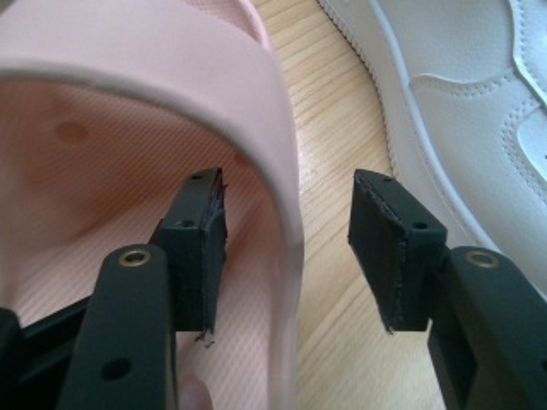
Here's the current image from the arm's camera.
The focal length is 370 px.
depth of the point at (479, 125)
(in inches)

approx. 5.4 inches

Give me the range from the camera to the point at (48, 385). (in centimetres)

approx. 6.1 centimetres

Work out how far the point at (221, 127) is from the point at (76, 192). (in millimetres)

approx. 75 millimetres

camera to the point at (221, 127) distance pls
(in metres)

approx. 0.085 metres

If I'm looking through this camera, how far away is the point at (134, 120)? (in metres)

approx. 0.137 metres

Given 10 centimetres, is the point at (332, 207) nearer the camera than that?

nope

